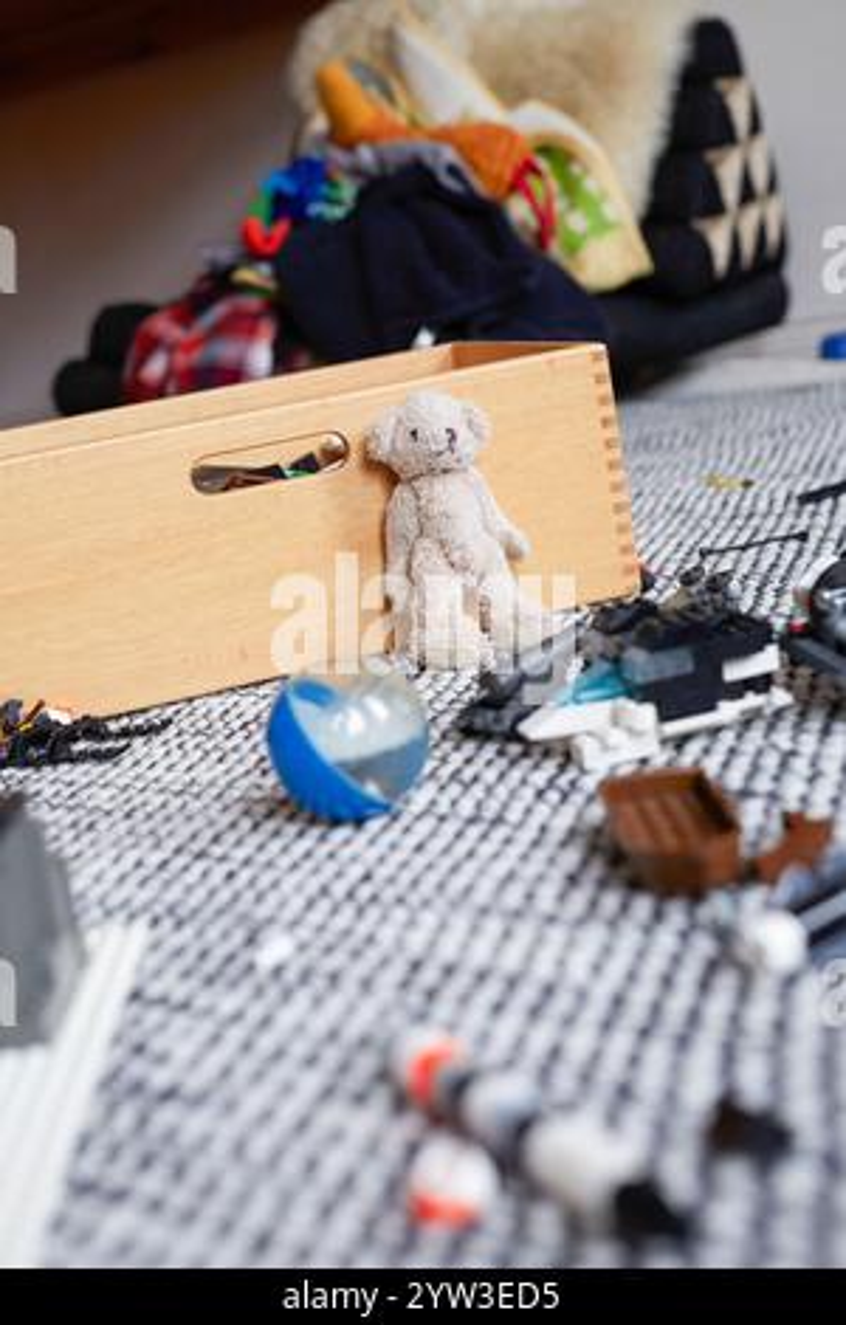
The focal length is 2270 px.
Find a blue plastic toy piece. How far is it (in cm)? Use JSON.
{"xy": [348, 745], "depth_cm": 103.6}
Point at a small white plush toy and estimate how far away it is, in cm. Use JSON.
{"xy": [449, 539], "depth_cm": 124.5}
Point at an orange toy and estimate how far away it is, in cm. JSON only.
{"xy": [384, 125], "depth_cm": 210.6}
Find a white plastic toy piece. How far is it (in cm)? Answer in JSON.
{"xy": [599, 731], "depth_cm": 108.0}
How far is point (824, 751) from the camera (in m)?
1.05
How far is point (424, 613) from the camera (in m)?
1.25
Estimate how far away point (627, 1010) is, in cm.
87.7
